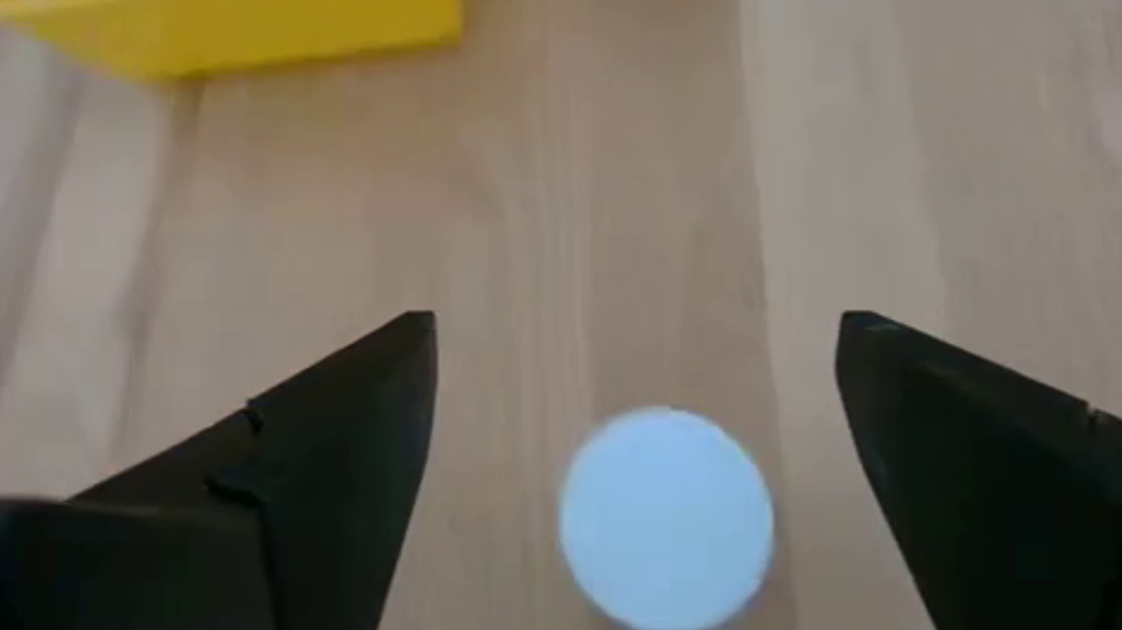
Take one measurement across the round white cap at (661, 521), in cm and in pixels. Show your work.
Actual size ≈ 3.5 cm
Opposite edges: (561, 521), (772, 521)
Apparent size = 772 − 561 = 211 px
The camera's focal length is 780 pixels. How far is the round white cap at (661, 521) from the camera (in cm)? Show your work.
Depth = focal length × actual size ÷ apparent size = 780 × 3.5 ÷ 211 = 12.9 cm
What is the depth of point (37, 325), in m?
0.25
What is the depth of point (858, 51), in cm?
23.7
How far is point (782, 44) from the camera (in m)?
0.24
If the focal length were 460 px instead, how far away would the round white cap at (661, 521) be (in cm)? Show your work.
Depth = focal length × actual size ÷ apparent size = 460 × 3.5 ÷ 211 = 7.6 cm
